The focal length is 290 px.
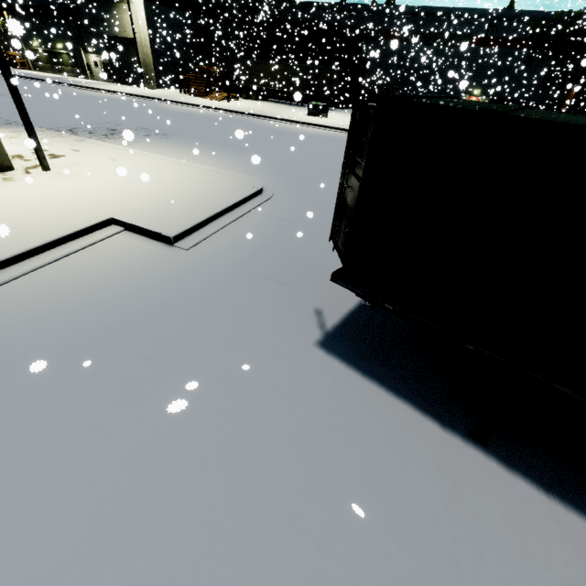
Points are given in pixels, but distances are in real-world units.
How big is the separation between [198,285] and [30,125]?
8547 millimetres

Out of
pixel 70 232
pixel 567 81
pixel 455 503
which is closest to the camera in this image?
pixel 455 503

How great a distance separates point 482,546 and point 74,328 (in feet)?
20.6

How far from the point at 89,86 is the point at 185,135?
23234mm

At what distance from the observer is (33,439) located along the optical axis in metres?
3.50

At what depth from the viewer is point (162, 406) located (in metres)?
3.94

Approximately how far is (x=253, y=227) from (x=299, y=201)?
273cm

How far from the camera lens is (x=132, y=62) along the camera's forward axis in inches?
1352

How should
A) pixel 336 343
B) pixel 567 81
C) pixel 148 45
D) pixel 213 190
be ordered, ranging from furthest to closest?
pixel 567 81 → pixel 148 45 → pixel 213 190 → pixel 336 343

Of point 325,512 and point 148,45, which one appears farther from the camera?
point 148,45

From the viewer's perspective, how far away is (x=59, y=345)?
460 centimetres

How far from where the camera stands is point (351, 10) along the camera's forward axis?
40.2m

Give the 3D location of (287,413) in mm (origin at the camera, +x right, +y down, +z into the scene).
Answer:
(-82, 1652, 4020)

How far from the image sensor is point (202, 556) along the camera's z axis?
110 inches

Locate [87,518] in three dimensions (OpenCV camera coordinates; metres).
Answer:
(-2.07, 2.27, 2.95)

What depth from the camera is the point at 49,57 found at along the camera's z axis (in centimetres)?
3844

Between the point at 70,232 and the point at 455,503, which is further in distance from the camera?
the point at 70,232

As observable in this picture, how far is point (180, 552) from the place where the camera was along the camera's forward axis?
2803mm

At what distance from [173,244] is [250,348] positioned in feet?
12.7

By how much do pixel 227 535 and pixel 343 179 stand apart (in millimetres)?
4376

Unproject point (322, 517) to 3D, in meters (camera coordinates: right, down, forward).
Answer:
(0.32, 2.39, 3.12)

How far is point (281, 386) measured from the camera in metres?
4.35
